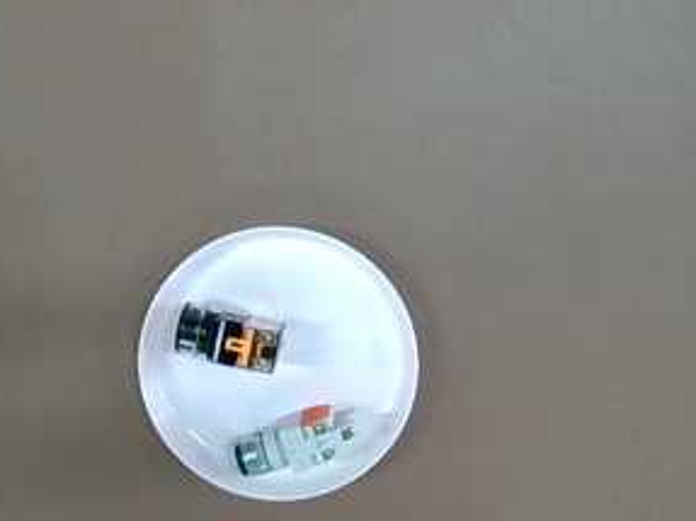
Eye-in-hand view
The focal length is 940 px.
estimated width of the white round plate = 18.3 cm
